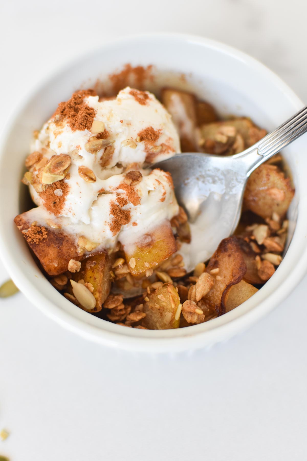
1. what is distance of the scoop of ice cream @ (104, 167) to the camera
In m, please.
0.20 metres
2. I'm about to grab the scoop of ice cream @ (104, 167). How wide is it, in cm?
5 centimetres
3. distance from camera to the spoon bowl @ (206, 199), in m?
0.22 metres
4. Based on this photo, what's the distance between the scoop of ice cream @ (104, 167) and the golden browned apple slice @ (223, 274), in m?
0.05 metres
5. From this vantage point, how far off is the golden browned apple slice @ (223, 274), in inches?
8 inches
